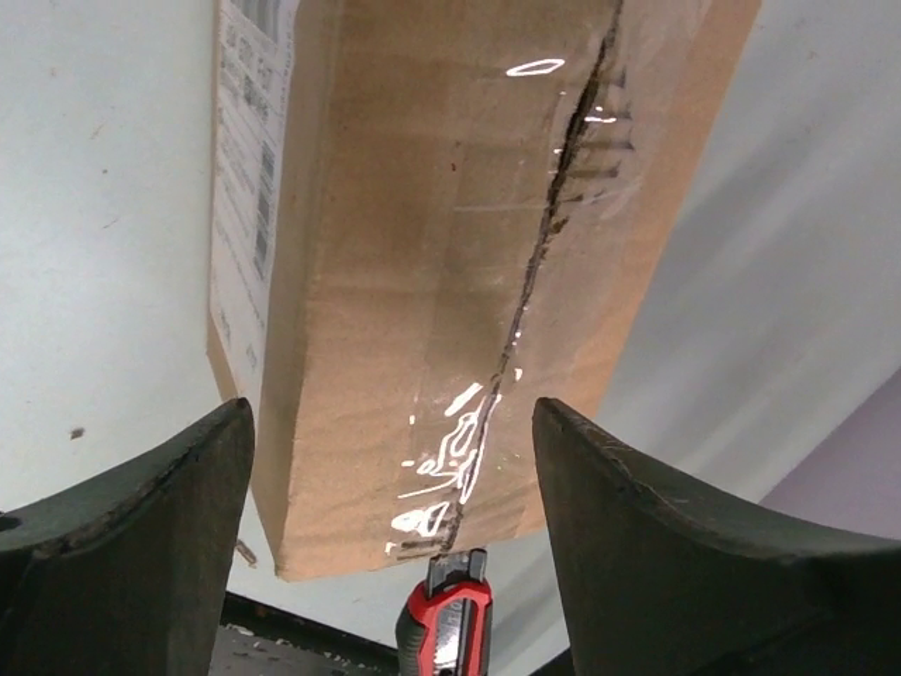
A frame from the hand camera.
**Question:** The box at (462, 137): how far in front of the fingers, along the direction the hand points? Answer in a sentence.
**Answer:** Only counting the approach direction, the box at (462, 137) is forward of the fingertip plane by 2.2 cm.

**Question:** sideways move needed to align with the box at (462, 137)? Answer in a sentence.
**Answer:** The lateral move that lines the hand up with the box at (462, 137) is 1.4 cm to the right.

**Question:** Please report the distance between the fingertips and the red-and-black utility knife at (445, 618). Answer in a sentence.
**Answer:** The red-and-black utility knife at (445, 618) sits 9.8 cm from the gripper's fingertips.

